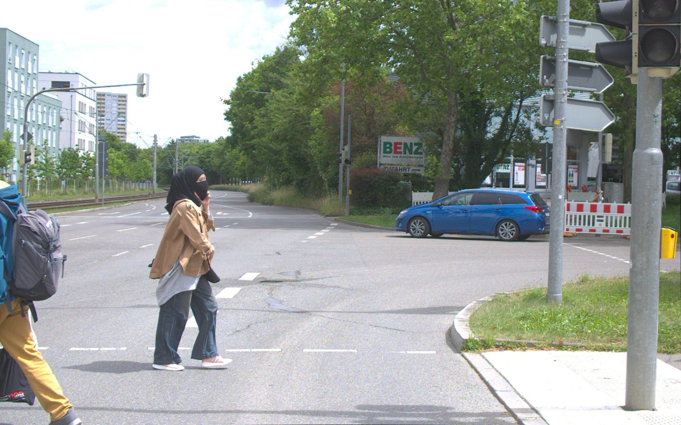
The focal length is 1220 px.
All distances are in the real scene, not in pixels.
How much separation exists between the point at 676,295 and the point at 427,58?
31807 millimetres

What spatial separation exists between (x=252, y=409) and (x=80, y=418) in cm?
157

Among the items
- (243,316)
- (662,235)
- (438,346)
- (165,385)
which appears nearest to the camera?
(165,385)

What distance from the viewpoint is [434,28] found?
45106 millimetres

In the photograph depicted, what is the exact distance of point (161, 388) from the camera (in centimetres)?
924

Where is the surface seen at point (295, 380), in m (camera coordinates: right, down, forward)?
(-0.34, 1.34, 9.53)

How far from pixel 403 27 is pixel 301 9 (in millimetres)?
4629

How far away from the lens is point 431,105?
49095 millimetres

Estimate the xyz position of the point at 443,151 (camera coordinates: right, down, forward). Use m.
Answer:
(4.62, -2.49, 53.18)

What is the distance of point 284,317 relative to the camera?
14.0 m

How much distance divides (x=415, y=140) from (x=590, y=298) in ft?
133

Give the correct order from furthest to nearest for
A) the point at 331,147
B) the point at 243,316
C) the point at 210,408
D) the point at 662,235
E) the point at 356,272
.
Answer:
the point at 331,147 > the point at 662,235 > the point at 356,272 > the point at 243,316 > the point at 210,408

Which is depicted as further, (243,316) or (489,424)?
(243,316)

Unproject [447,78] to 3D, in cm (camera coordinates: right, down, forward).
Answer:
(428, -505, 4768)

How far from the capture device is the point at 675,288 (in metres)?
16.6

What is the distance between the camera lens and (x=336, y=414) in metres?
8.32

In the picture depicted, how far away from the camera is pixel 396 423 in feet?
25.9

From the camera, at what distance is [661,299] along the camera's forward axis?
15.1 meters

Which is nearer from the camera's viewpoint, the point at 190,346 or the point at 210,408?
the point at 210,408

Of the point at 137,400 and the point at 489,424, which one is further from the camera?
the point at 137,400

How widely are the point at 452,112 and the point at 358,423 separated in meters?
45.2

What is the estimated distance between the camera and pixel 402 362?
10681 mm

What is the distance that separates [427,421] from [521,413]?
0.65 meters
